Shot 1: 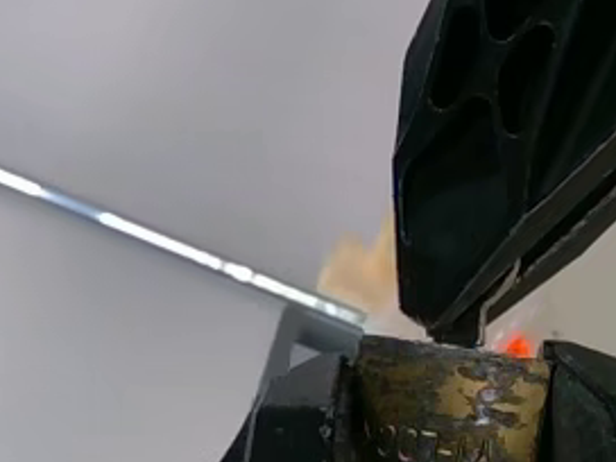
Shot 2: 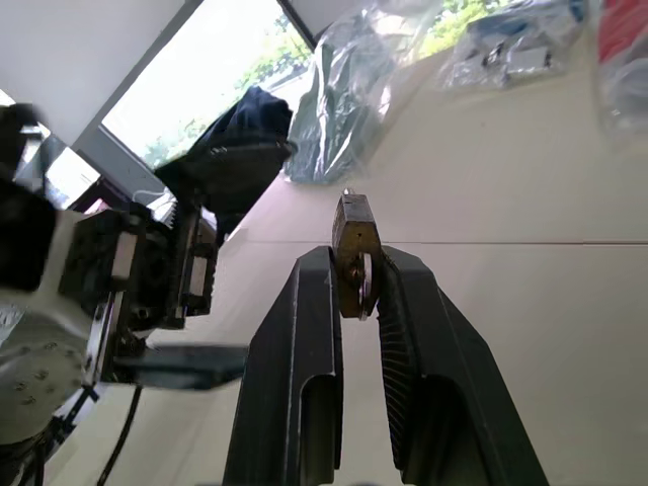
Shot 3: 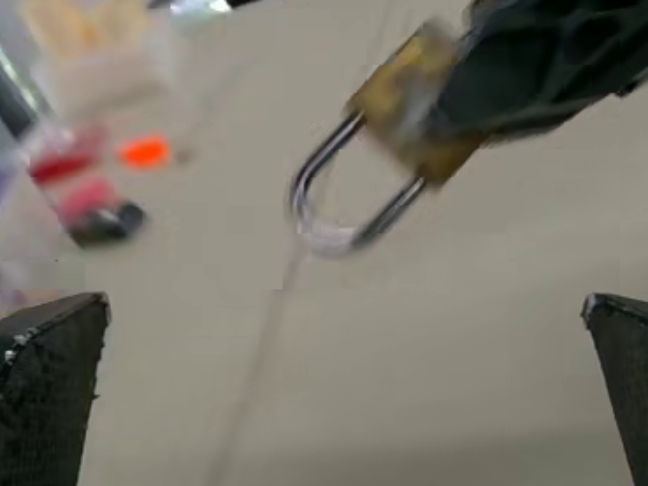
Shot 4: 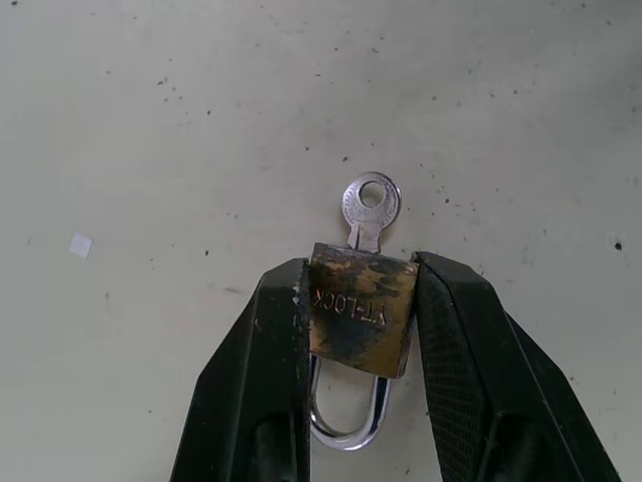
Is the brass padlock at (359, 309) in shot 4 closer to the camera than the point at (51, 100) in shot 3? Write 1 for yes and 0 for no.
1
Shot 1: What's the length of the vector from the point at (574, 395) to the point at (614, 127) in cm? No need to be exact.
roughly 3 cm
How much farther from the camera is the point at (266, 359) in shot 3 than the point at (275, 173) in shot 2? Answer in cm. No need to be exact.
12 cm
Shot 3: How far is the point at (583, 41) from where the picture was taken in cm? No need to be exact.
roughly 12 cm
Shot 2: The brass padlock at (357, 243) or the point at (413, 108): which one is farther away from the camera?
the point at (413, 108)
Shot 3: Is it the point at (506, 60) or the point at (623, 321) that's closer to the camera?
the point at (623, 321)
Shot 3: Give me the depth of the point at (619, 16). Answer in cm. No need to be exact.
roughly 12 cm
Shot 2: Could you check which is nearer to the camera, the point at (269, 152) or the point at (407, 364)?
the point at (407, 364)
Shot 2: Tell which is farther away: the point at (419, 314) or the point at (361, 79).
the point at (361, 79)
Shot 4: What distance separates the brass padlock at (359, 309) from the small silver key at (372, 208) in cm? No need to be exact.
roughly 2 cm
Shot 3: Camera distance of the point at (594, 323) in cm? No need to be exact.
roughly 10 cm
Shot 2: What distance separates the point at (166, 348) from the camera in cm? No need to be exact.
roughly 15 cm
